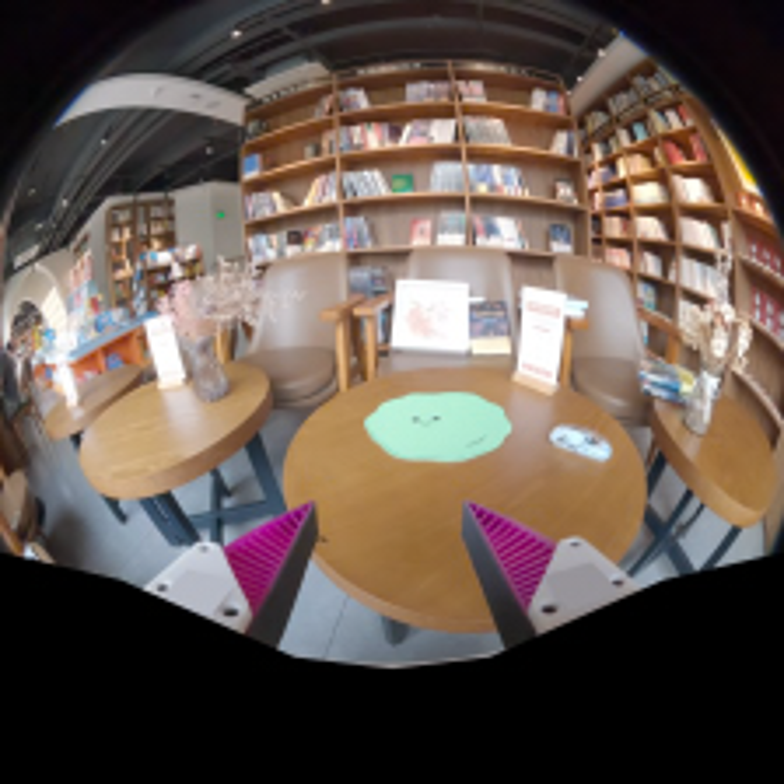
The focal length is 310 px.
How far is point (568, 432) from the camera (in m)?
0.45
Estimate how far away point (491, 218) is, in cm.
173.8
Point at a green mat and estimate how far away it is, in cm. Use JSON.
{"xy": [439, 425], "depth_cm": 52.3}
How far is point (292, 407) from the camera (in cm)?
99.4
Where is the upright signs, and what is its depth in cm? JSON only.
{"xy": [435, 316], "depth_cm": 117.4}
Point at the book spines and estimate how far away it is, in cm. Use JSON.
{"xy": [414, 134], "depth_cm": 153.2}
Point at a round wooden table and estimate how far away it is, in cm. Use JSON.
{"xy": [351, 519], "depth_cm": 34.5}
